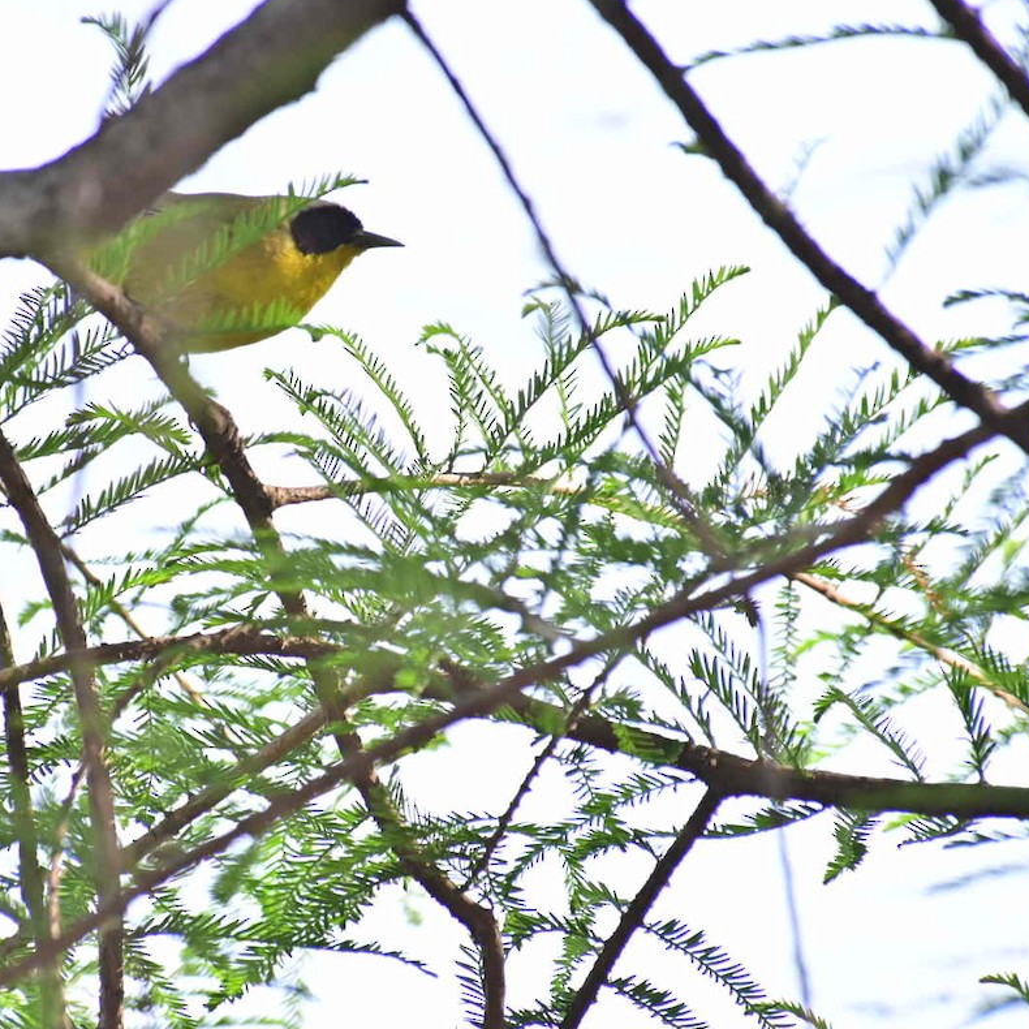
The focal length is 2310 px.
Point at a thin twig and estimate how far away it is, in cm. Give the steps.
Pixel: (578, 309)
Opposite edges: (409, 9), (719, 562)
Size in the image = √((719 − 409)² + (562 − 9)²) = 634 px
True size ≈ 16.5 cm
Depth = focal length × true size ÷ size in the image = 2310 × 16.5 ÷ 634 = 60.1 cm
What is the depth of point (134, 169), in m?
0.597
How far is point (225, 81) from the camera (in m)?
0.592
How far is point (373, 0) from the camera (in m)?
0.589
